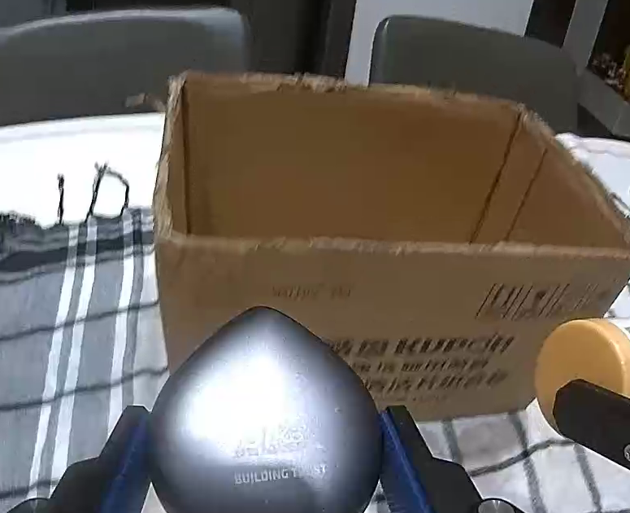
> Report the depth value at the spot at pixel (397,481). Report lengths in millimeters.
99 millimeters
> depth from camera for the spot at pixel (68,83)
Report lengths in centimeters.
51.3 centimeters
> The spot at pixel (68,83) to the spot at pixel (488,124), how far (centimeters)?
46.3 centimeters
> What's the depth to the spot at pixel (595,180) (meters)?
0.254 meters
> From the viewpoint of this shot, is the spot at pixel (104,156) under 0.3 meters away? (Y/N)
N
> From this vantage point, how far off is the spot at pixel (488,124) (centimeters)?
31.5 centimeters
